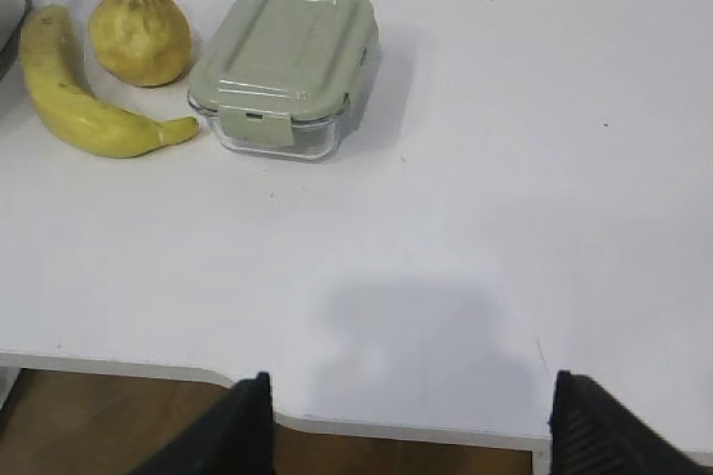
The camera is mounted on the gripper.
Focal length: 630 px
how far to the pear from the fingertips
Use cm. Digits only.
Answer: 42.0
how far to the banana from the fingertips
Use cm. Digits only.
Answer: 40.1
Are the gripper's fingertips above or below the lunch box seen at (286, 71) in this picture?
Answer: below
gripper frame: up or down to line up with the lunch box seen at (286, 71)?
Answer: up
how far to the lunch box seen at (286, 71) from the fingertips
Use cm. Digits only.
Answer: 33.3
